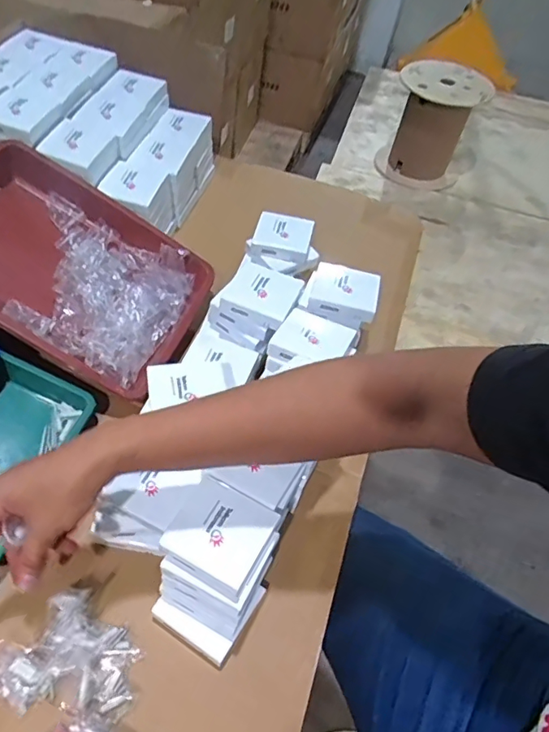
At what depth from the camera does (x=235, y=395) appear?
40.9cm

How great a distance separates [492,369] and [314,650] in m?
0.337

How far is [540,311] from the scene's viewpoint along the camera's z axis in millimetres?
1956

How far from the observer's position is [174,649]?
492 mm

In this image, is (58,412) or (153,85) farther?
(153,85)

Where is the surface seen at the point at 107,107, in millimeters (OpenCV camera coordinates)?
(-249, -378, 779)

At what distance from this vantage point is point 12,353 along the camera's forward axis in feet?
1.959

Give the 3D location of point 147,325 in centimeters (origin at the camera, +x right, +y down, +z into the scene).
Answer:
(-17.6, -5.4, 70.2)

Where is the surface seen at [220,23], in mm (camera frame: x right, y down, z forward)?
(-137, -816, 1314)

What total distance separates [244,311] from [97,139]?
348 millimetres

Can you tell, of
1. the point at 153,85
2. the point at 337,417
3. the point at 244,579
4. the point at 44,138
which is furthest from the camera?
the point at 153,85

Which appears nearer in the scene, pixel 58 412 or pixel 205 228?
pixel 58 412

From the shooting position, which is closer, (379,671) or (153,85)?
(379,671)

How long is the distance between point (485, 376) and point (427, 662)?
0.983 feet

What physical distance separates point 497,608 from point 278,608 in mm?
229

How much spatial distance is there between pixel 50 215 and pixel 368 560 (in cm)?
63.1

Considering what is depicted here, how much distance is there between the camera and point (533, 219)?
2.197 m

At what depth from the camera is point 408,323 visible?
1762mm

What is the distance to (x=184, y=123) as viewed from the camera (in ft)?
2.808

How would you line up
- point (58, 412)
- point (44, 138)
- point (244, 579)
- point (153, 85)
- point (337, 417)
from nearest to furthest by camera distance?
point (337, 417), point (244, 579), point (58, 412), point (44, 138), point (153, 85)

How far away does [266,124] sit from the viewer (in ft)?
7.143

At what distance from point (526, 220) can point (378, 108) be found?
2.448 ft

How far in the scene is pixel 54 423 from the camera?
24.01 inches
